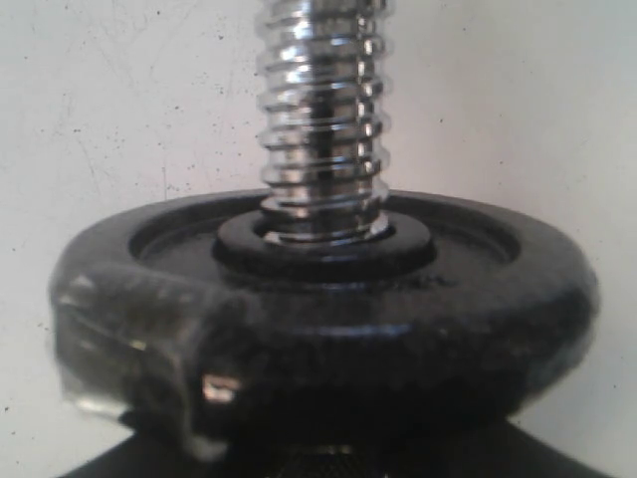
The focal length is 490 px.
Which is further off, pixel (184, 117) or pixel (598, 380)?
pixel (598, 380)
